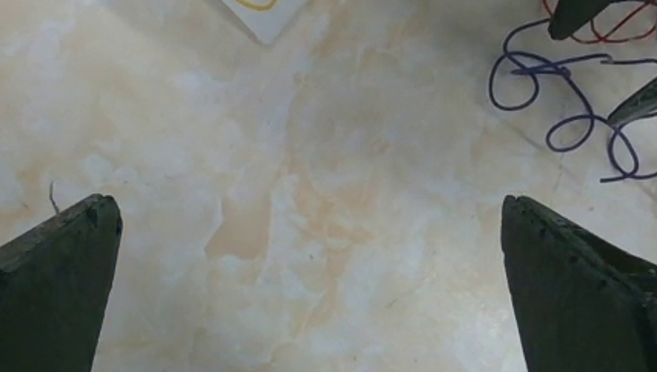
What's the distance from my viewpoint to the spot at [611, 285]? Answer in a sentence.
In this image, the depth of the spot at [611, 285] is roughly 98 mm.
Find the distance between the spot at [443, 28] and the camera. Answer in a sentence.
By my estimate, the spot at [443, 28] is 328 mm from the camera.
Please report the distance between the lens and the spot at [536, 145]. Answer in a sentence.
The spot at [536, 145] appears at a camera distance of 327 mm.
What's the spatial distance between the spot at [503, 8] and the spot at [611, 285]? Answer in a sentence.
The straight-line distance between the spot at [503, 8] and the spot at [611, 285] is 256 mm.
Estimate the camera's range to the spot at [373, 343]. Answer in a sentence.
The spot at [373, 343] has a depth from the camera of 327 mm.
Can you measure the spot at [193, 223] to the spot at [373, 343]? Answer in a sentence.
A straight line from the spot at [193, 223] to the spot at [373, 343] would be 105 mm long.
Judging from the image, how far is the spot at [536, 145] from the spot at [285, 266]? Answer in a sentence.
The vector from the spot at [536, 145] to the spot at [285, 266] has a length of 136 mm.
